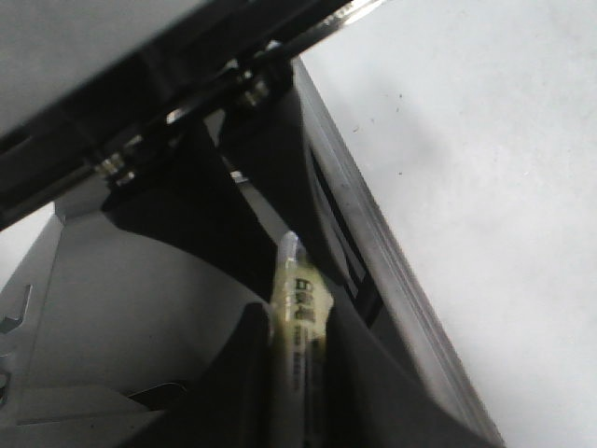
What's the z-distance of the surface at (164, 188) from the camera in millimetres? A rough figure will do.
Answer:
126 millimetres or so.
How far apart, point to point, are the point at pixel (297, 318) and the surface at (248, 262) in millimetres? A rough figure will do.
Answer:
About 47 millimetres, straight-line.
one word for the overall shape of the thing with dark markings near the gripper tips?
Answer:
Elongated
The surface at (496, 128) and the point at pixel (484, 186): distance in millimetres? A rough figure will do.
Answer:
roughly 27 millimetres
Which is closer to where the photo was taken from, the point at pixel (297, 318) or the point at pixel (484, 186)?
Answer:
The point at pixel (297, 318), it seems.
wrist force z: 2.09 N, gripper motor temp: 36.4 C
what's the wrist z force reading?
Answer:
2.09 N
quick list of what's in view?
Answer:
Black gripper fingers, a yellowish item with dark markings, a pale surface with a grey edge, and a darker grey area on the left.
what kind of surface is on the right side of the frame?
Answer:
It's a pale, whitish surface with a few small dark specks.
